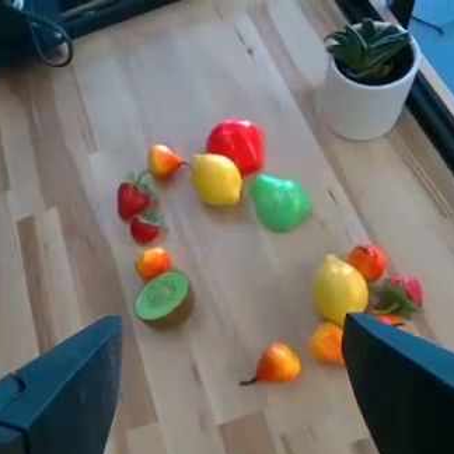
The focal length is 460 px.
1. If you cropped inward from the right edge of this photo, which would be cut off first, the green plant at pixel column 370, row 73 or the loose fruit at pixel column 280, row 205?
the green plant
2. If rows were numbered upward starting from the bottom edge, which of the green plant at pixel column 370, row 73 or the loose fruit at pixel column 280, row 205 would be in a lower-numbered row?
the loose fruit
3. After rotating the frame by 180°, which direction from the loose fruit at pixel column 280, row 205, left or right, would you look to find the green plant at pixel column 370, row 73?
left
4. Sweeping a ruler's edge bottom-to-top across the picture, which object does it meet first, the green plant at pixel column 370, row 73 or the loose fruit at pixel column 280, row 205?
the loose fruit
